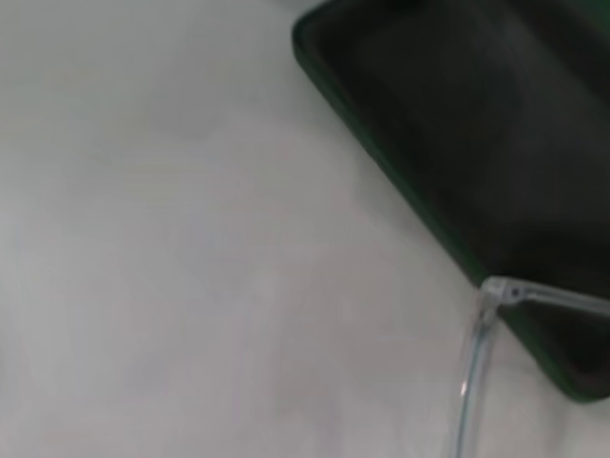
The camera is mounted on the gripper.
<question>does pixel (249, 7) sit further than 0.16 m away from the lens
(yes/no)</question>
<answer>Yes</answer>
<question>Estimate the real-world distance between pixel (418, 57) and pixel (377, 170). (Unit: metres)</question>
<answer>0.043</answer>
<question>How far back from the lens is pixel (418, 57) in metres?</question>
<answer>0.278</answer>
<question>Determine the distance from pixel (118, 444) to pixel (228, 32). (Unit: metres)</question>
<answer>0.155</answer>
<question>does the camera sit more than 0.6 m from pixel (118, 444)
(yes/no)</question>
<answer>No</answer>
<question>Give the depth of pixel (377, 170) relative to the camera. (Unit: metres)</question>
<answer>0.277</answer>
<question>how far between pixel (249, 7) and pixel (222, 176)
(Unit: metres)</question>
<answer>0.072</answer>
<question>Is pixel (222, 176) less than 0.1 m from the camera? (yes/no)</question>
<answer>No</answer>
